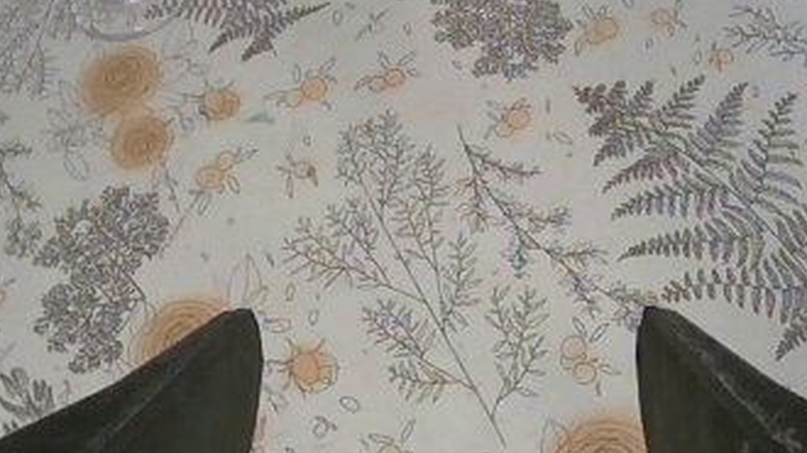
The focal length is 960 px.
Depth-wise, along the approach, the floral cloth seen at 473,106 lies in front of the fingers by 0.217 m.
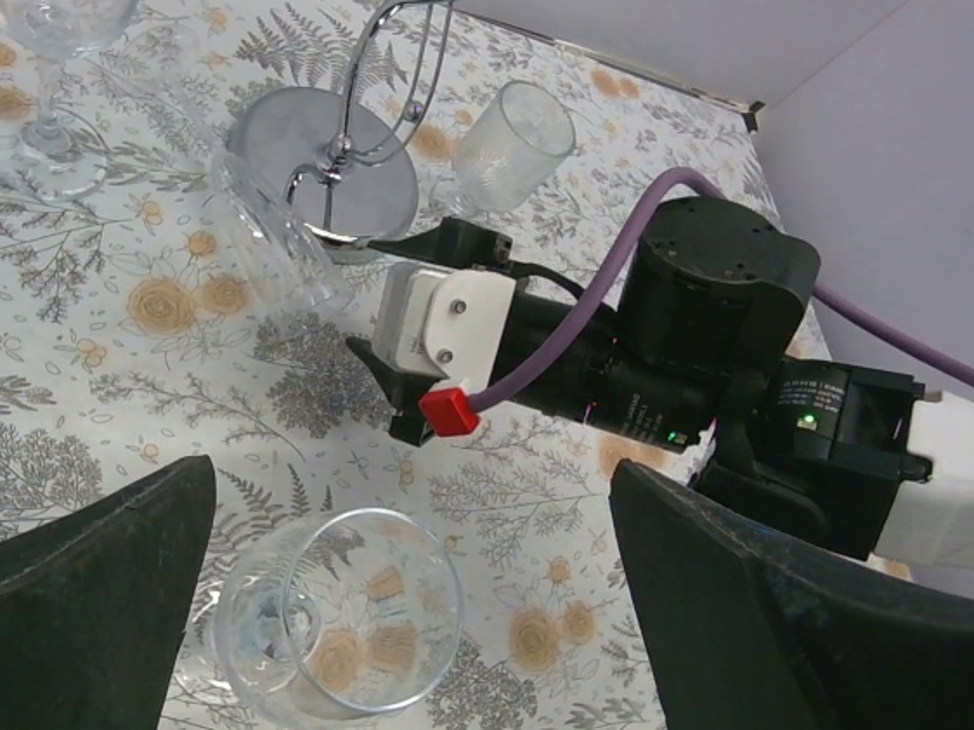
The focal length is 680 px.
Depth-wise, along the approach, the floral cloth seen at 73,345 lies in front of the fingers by 0.186 m.
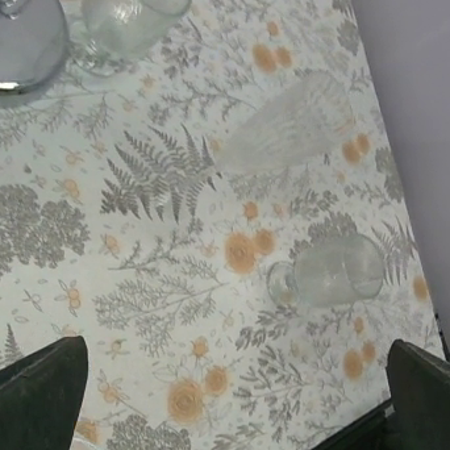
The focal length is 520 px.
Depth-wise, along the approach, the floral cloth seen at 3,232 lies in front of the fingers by 0.210 m.
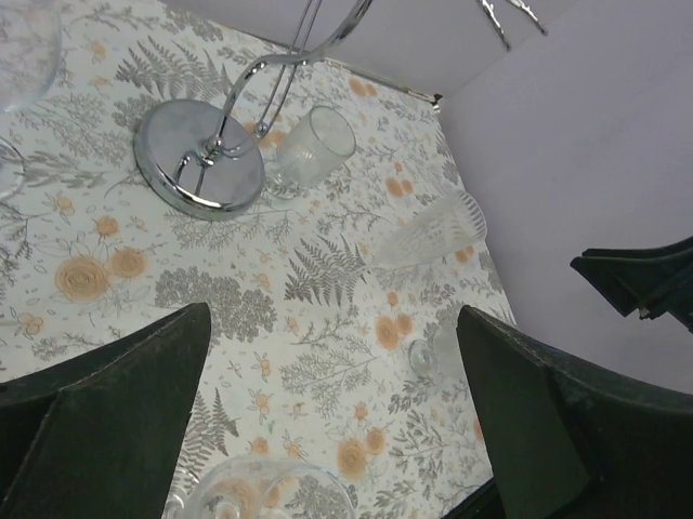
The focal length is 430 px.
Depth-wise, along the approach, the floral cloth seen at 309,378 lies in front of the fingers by 0.119 m.
